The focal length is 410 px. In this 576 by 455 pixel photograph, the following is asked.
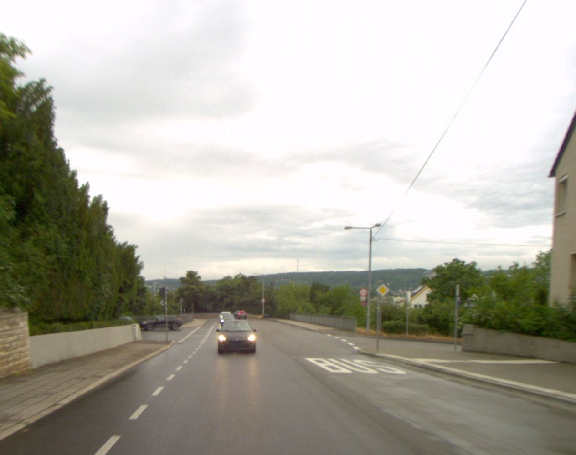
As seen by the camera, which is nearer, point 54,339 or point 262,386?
point 262,386

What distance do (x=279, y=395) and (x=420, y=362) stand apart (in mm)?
7515

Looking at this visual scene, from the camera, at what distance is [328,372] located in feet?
39.9

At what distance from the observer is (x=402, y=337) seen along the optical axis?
32.5m

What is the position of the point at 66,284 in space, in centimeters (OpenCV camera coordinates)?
(-795, 191, 1375)

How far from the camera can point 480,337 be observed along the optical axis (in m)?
18.2

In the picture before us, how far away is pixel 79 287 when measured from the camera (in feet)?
49.3

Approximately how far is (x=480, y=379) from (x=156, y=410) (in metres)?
8.11

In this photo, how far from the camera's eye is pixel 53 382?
28.9 feet

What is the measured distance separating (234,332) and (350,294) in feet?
167

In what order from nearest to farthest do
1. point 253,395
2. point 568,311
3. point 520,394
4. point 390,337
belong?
point 253,395
point 520,394
point 568,311
point 390,337

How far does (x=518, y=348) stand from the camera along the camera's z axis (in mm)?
16006

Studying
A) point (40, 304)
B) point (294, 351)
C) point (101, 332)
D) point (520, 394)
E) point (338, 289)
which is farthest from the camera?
point (338, 289)

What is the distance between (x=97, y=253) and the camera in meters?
16.5

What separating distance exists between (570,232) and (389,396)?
11898 millimetres

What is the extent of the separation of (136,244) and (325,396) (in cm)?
1591

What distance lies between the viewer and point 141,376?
10.6 m

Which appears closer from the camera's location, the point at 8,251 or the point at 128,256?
the point at 8,251

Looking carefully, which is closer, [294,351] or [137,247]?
[294,351]

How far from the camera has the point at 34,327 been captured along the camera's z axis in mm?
11634

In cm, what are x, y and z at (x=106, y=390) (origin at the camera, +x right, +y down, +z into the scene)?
(-421, 367, 854)

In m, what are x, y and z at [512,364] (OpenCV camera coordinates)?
(7.30, 4.62, 14.51)

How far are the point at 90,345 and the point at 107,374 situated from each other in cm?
559
